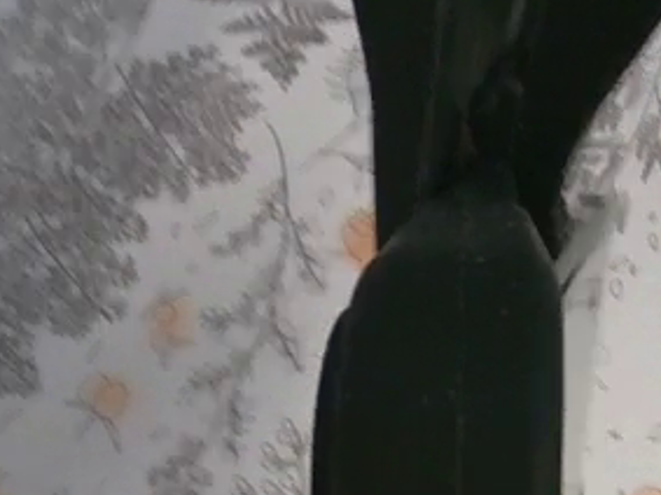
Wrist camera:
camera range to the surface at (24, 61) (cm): 35.5
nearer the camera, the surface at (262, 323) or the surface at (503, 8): surface at (503, 8)
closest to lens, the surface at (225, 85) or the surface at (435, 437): surface at (435, 437)
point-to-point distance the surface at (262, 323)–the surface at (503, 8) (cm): 21.2
